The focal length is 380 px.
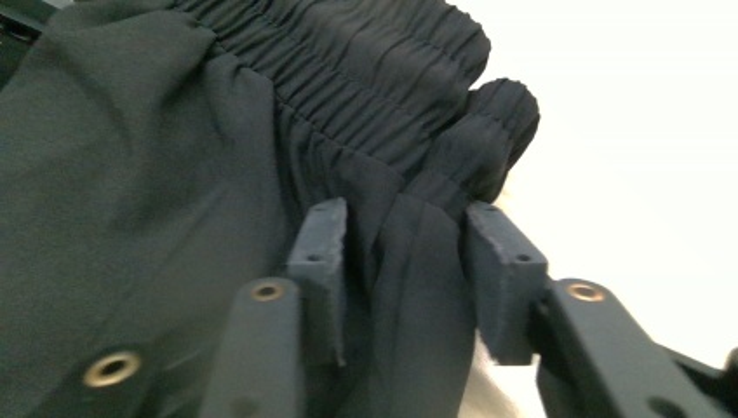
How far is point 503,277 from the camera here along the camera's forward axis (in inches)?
2.93

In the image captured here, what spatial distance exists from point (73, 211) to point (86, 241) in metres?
0.015

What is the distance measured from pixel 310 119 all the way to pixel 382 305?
0.281ft

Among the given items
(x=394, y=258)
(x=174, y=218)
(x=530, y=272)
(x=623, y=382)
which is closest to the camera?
(x=623, y=382)

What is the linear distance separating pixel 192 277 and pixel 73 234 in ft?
0.162

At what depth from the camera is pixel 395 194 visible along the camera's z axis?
12.1 cm

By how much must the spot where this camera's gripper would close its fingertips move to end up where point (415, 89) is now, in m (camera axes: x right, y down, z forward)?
(0.008, -0.048, 0.021)

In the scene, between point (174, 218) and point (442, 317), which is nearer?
point (442, 317)

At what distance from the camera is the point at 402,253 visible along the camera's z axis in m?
0.101

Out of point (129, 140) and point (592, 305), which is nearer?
point (592, 305)

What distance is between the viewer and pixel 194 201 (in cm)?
15.2

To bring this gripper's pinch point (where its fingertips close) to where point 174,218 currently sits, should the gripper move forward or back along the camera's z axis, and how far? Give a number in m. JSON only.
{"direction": "forward", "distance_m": 0.033}

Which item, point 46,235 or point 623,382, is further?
point 46,235

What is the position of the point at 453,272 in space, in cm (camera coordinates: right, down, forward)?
(2.2, 1.6, 9.6)

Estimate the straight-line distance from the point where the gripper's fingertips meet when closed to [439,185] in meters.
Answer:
0.018

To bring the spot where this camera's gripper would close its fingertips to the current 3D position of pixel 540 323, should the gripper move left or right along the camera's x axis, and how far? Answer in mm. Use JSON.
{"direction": "right", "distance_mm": 23}

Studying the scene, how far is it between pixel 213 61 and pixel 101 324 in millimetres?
115

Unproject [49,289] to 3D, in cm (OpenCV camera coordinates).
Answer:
(-9.9, 2.5, 11.7)

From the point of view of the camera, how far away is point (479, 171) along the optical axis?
4.39 inches

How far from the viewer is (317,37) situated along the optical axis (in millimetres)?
154

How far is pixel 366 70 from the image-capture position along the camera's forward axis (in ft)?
0.469

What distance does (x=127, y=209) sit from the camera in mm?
141

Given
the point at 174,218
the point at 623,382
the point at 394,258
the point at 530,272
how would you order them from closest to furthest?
the point at 623,382
the point at 530,272
the point at 394,258
the point at 174,218

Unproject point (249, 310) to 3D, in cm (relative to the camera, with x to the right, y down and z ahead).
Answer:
(-1.9, 1.7, 6.1)

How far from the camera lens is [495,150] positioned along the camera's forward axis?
0.362ft

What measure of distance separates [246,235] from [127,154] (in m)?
0.064

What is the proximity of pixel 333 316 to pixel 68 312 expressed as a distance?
0.092 m
